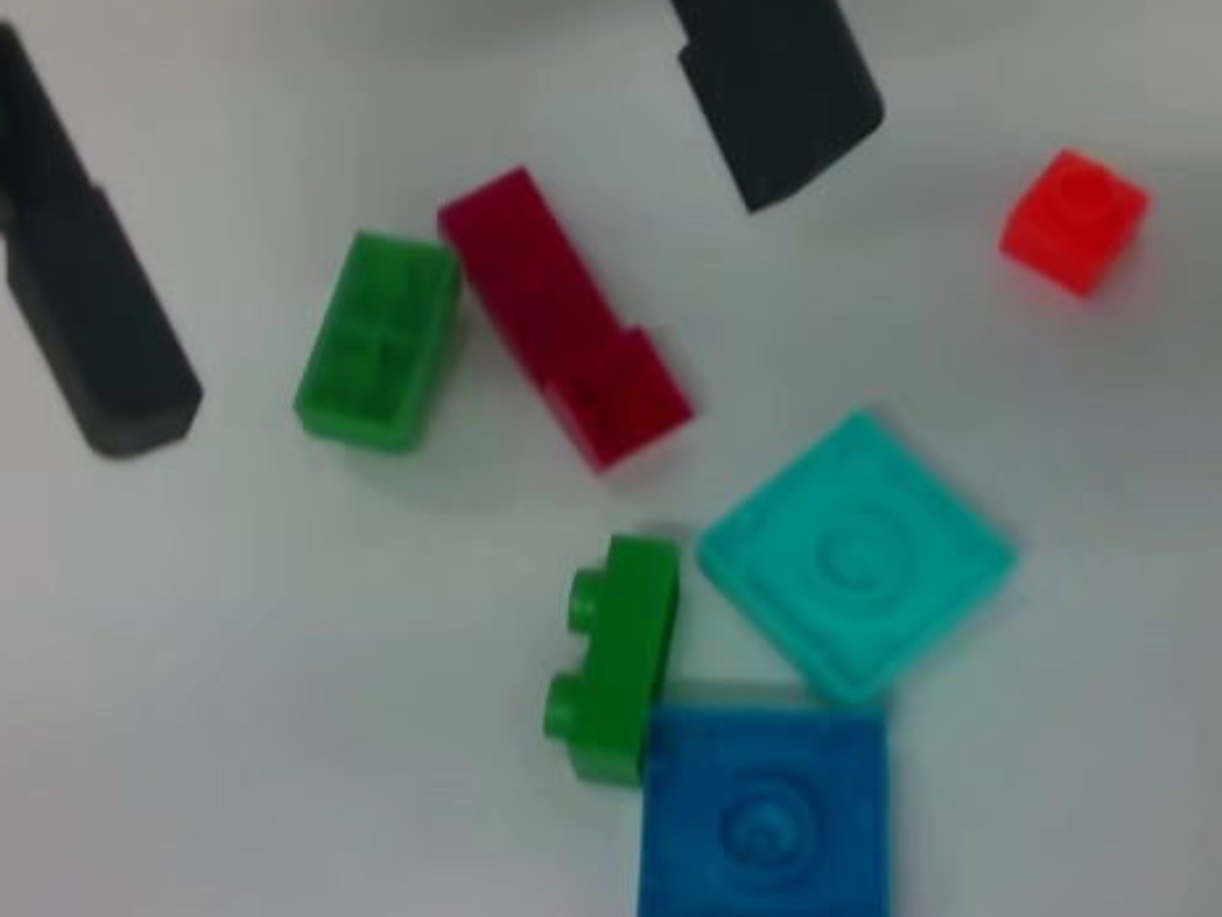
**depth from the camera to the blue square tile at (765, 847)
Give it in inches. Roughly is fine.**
8 in.

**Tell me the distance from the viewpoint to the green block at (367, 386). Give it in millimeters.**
234 mm.

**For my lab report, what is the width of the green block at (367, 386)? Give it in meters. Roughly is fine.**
0.02 m.

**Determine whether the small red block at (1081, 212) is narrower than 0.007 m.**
No.

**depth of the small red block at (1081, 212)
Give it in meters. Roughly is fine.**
0.25 m.

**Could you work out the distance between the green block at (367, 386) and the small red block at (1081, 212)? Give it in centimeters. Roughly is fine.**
11 cm.

